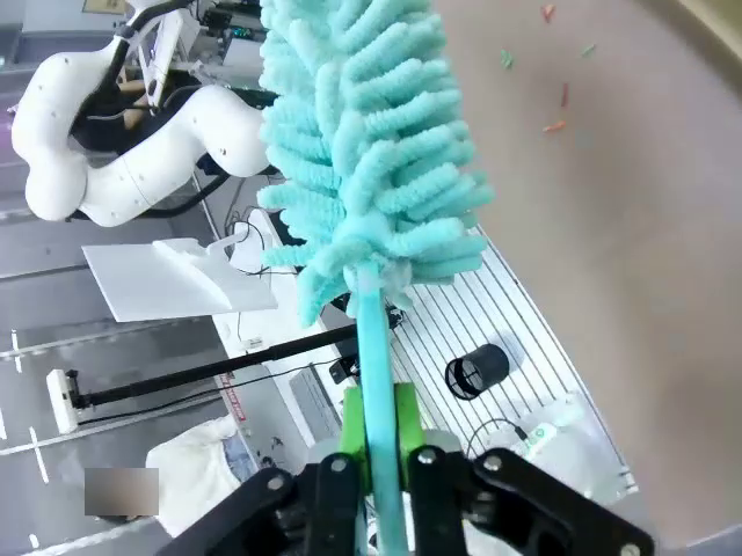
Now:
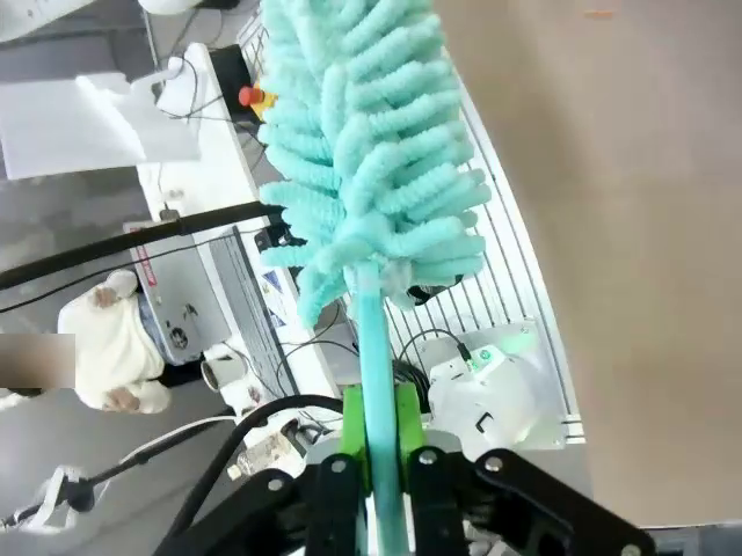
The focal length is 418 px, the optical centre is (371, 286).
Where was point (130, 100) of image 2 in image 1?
[208, 260]
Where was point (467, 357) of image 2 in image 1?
[524, 437]
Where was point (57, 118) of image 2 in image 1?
[147, 275]
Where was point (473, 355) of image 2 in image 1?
[530, 435]
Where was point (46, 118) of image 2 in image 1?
[138, 275]
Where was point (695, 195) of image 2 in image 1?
[656, 242]
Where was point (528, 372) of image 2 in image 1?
[579, 438]
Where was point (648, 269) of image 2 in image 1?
[639, 313]
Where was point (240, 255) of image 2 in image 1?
[318, 388]
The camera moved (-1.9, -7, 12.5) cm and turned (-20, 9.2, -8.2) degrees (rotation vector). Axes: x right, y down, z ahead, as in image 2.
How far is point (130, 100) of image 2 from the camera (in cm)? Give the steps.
Match in image 1: (208, 260)
Lens distortion: too large to triangulate
Estimated depth ≈ 73.8 cm
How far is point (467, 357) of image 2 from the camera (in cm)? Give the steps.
Match in image 1: (524, 437)
Lens distortion: too large to triangulate
Estimated depth ≈ 64.4 cm
